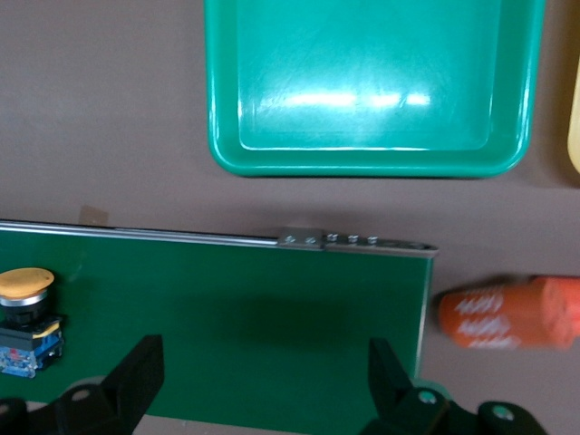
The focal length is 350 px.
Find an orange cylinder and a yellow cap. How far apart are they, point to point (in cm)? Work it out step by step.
Orange cylinder: pixel (507, 313), depth ≈ 27.6 cm
Yellow cap: pixel (25, 283), depth ≈ 25.2 cm
Offset across the image ≈ 36.6 cm
Depth offset = 27.6 - 25.2 = 2.4 cm
Straight-line distance = √(offset across the image² + depth offset²) = √(36.6² + 2.4²) = 36.7 cm
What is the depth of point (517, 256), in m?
0.303
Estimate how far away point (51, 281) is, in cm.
26.3
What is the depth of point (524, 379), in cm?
32.0
